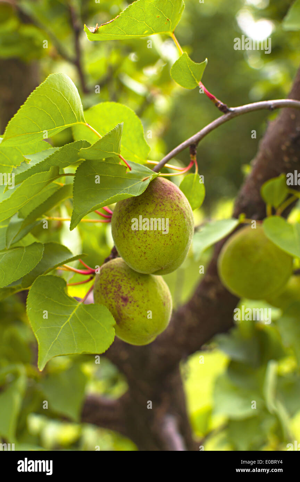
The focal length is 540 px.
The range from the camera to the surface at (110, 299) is 288 mm.
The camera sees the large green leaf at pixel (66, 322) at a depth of 267 mm.
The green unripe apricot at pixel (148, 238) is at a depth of 266 mm.
